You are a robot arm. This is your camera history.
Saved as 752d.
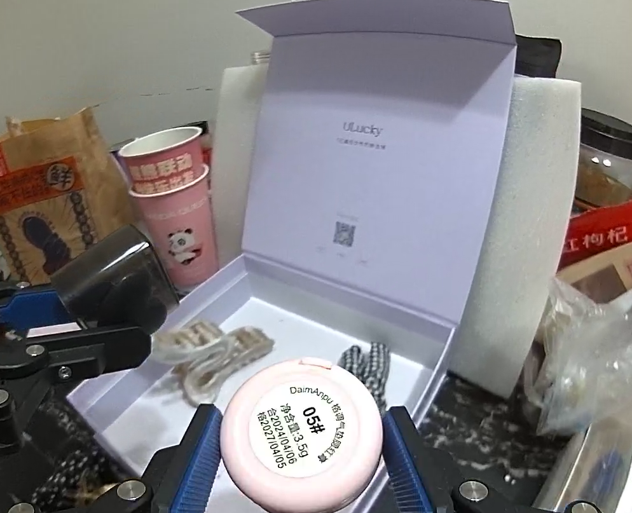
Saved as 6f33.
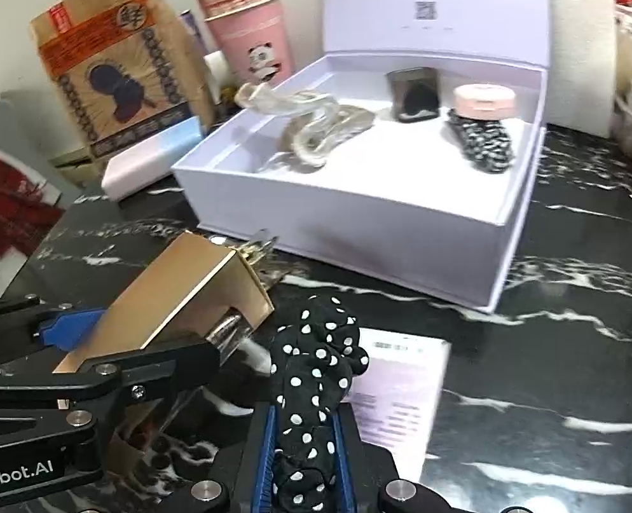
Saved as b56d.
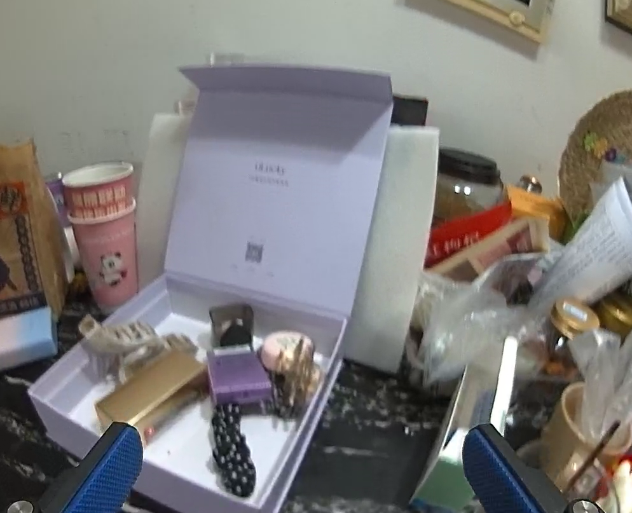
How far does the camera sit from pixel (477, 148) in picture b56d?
Relative to the camera, pixel (477, 148) in picture b56d sits at a depth of 59.9 cm.
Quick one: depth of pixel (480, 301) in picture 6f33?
By my estimate, pixel (480, 301) in picture 6f33 is 18.8 cm from the camera.
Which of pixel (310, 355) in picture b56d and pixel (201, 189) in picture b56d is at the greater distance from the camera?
Between pixel (201, 189) in picture b56d and pixel (310, 355) in picture b56d, the one that lies farther from the camera is pixel (201, 189) in picture b56d.
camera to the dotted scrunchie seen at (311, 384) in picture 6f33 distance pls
The picture puts the dotted scrunchie seen at (311, 384) in picture 6f33 at a depth of 10.8 cm.
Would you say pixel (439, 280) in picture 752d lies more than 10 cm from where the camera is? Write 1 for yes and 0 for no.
1
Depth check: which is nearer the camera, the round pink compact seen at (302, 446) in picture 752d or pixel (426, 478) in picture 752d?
Depth-wise, of the round pink compact seen at (302, 446) in picture 752d and pixel (426, 478) in picture 752d, the nearer is pixel (426, 478) in picture 752d.
